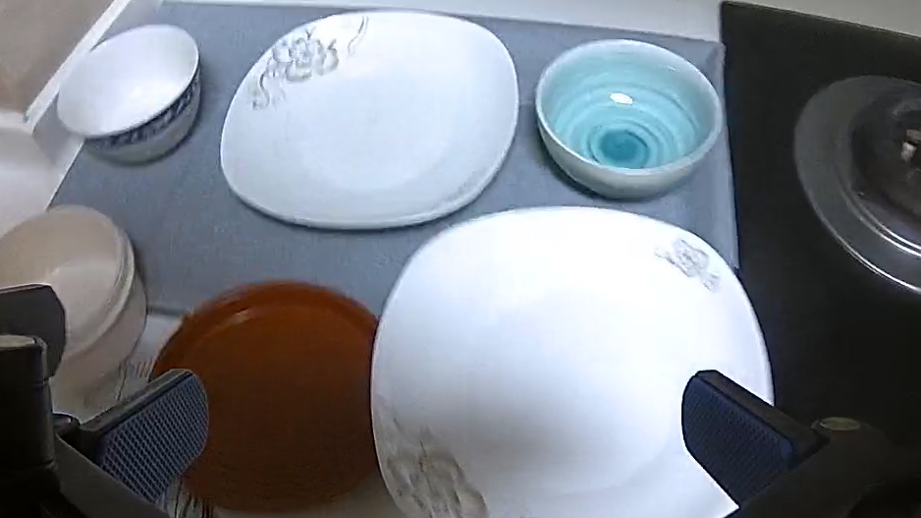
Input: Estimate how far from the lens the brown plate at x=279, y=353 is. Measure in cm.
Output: Approximately 41.5 centimetres.
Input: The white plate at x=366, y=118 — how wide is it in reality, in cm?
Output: I'd put it at 20.6 centimetres.
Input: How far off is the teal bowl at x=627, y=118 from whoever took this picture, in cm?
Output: Depth: 50.4 centimetres.
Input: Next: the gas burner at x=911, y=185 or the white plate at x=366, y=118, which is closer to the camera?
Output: The gas burner is in front.
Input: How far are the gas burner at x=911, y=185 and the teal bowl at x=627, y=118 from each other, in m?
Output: 0.207 metres
